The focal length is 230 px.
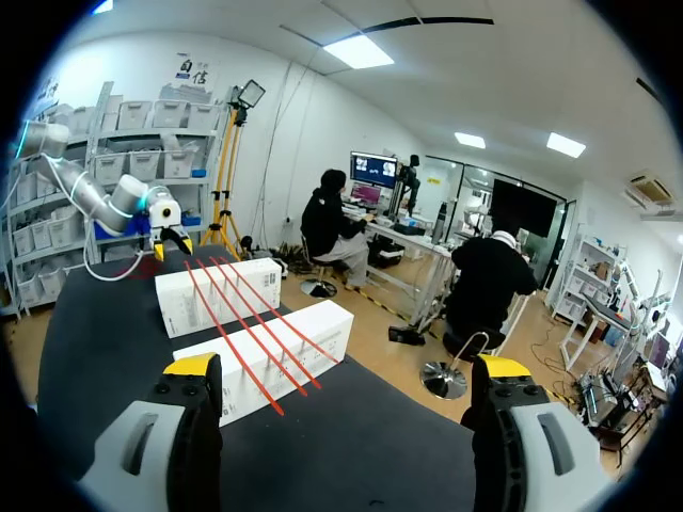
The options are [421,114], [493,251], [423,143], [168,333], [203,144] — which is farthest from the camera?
[423,143]

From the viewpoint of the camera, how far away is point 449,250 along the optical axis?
1686 millimetres

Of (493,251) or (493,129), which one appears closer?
(493,251)

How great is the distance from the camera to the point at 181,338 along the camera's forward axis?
1.101ft

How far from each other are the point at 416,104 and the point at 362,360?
3.625 m

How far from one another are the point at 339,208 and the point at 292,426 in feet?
5.863

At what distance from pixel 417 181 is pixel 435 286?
1.949m

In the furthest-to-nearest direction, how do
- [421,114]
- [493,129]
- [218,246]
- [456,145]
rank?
1. [456,145]
2. [421,114]
3. [493,129]
4. [218,246]

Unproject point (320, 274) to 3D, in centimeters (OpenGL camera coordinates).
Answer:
(-27.2, -14.0, -229.8)

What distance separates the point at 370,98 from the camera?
3081mm

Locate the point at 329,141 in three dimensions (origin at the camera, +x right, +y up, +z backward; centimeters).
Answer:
(-26.9, 178.5, -301.9)

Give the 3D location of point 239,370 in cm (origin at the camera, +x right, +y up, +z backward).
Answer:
(-12.3, -12.6, -21.5)

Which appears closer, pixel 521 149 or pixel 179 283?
pixel 179 283

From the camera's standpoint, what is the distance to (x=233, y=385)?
21.2 centimetres

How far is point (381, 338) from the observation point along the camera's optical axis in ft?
5.593

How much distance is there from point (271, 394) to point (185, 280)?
259 mm

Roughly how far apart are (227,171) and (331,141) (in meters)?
1.681

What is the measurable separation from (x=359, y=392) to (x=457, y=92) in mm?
3204

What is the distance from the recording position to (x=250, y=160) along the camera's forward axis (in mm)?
2227

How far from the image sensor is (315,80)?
2342mm

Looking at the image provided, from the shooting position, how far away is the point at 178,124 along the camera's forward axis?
1161 mm

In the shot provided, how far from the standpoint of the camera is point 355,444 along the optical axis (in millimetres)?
239

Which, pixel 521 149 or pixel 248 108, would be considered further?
pixel 521 149
